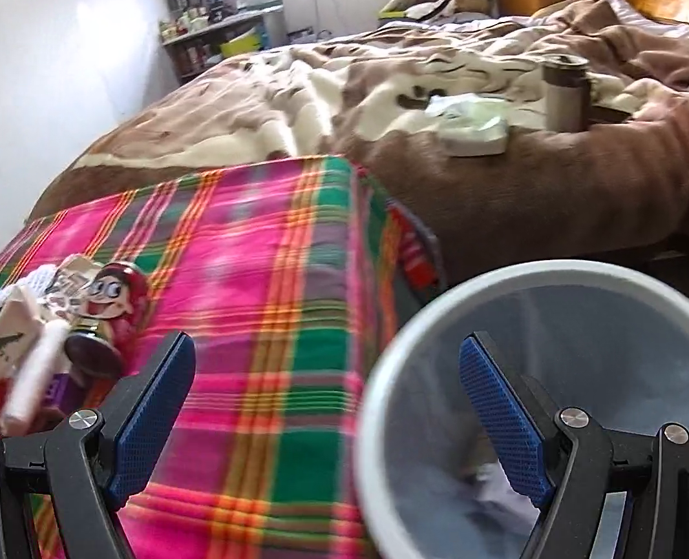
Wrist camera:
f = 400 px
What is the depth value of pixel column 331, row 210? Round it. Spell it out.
fifteen inches

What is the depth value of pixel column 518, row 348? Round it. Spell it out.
eleven inches

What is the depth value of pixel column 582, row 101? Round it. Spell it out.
twenty inches

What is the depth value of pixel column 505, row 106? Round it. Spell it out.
twenty-two inches

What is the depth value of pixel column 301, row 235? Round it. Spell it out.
fourteen inches

